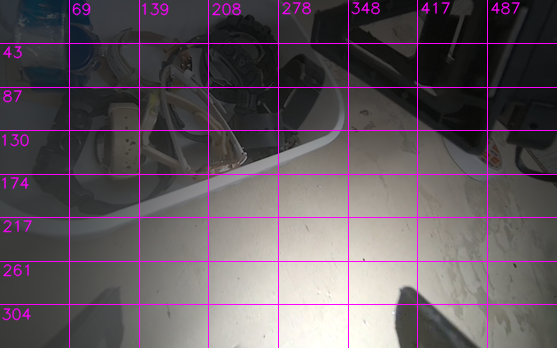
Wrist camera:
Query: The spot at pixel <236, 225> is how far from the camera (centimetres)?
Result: Depth: 22.7 cm.
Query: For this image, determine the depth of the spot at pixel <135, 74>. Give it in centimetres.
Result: Somewhere near 19.4 cm.
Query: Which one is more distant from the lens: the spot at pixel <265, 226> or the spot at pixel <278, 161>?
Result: The spot at pixel <265, 226>, by depth.
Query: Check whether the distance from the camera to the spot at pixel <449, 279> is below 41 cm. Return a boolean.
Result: True
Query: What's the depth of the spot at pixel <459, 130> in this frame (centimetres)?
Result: Around 13.3 cm.
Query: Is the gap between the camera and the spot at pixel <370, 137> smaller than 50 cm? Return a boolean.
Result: True
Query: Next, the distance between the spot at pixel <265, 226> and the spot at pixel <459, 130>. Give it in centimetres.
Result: Estimated: 15.0 cm.
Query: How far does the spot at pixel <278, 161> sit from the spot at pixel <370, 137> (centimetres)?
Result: roughly 19.9 cm
